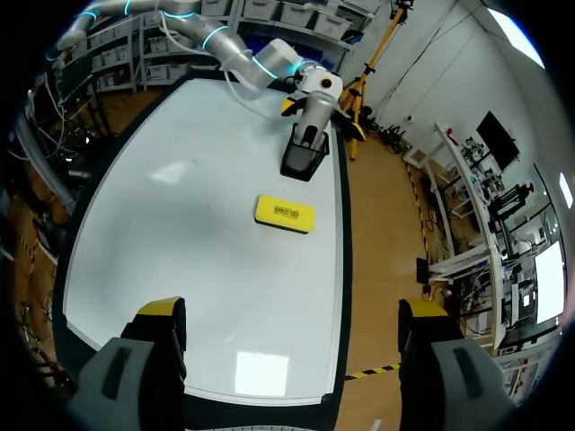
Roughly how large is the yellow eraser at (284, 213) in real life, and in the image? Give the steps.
Real size ≈ 10.9 cm
Endpoints: (256, 207), (314, 221)
Size in pixels = √((314 − 256)² + (221 − 207)²) = 60 px
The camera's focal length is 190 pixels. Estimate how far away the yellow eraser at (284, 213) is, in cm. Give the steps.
Distance = focal length × real size ÷ size in pixels = 190 × 10.9 ÷ 60 = 34.5 cm
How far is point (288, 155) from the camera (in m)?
0.376
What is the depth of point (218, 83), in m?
0.535
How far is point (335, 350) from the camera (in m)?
0.282
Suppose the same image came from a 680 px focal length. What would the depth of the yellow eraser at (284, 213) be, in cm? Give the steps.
Distance = focal length × real size ÷ size in pixels = 680 × 10.9 ÷ 60 = 123.5 cm
